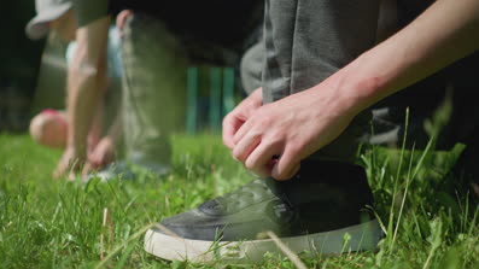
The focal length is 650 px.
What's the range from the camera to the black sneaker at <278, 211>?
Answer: ~0.811 meters.
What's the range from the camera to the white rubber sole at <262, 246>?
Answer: ~0.789 meters.
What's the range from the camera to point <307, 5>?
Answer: ~0.783 meters.
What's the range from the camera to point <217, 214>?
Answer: ~0.820 meters.
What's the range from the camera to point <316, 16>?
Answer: ~0.781 meters.
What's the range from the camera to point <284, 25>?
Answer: ~0.796 meters.
